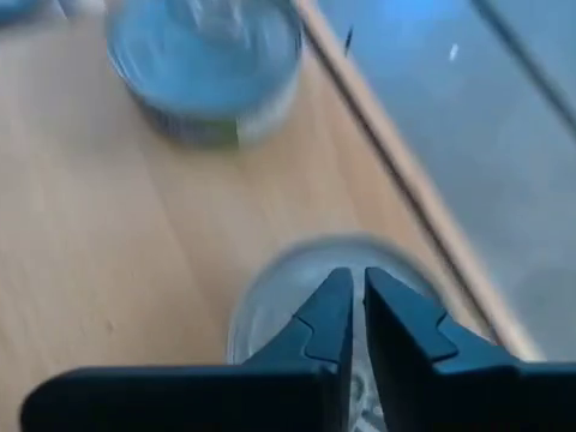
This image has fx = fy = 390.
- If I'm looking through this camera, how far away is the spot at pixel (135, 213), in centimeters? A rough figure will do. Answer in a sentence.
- The estimated depth of the spot at pixel (135, 213) from the camera is 18 centimeters.
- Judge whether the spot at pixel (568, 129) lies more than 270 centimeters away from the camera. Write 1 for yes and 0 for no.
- 0
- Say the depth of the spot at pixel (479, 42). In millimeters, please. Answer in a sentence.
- Relative to the camera, the spot at pixel (479, 42) sits at a depth of 1412 millimeters.
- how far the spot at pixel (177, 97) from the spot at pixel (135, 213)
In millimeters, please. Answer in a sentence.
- Measured in 3D, the distance from the spot at pixel (177, 97) to the spot at pixel (135, 213) is 55 millimeters.
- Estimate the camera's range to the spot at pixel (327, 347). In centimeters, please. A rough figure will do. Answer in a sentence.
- Looking through the camera, the spot at pixel (327, 347) is about 6 centimeters away.
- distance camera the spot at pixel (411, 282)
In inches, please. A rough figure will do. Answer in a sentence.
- Seen from the camera, the spot at pixel (411, 282) lies at a depth of 6 inches.
